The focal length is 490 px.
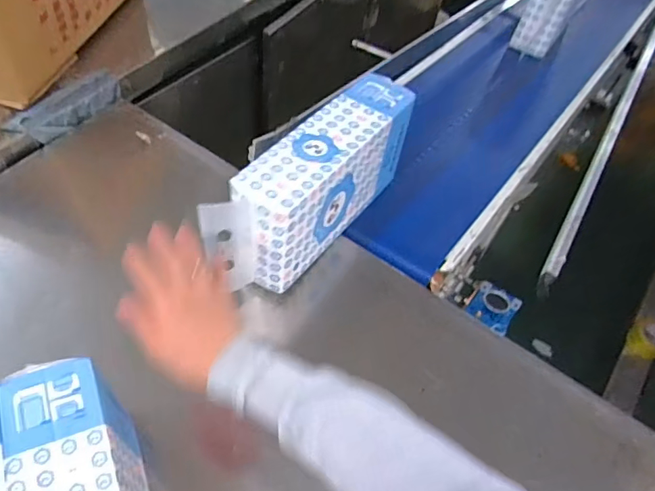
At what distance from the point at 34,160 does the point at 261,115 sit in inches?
24.73

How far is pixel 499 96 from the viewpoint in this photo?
1157mm

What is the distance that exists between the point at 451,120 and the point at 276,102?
48.4 centimetres

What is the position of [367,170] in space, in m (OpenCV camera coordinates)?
(0.055, -0.105, 0.738)

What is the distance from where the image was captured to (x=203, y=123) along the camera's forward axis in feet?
4.15

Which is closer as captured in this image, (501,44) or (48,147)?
(48,147)

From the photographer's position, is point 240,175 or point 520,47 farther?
point 520,47

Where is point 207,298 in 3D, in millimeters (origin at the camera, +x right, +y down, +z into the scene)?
(-113, 50, 453)

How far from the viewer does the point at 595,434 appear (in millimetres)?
630

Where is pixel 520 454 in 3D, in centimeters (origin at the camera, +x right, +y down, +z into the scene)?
(24.3, 26.5, 61.0)

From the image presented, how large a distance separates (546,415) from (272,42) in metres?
1.01

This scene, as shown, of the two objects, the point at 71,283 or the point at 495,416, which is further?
the point at 71,283

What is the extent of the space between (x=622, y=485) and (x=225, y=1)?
1289 millimetres

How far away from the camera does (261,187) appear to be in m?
0.59

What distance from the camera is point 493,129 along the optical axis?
3.499ft

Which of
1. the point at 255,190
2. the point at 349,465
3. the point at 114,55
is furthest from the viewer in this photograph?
the point at 114,55

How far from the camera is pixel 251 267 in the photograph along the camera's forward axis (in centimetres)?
66.7

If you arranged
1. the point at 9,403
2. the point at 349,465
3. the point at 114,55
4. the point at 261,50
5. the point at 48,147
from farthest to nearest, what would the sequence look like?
the point at 261,50 > the point at 114,55 > the point at 48,147 > the point at 9,403 > the point at 349,465

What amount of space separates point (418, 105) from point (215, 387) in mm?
873

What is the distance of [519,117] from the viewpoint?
109.4 centimetres

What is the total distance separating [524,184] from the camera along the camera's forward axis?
3.116ft

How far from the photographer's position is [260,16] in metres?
1.21

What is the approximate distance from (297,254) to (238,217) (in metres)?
0.10
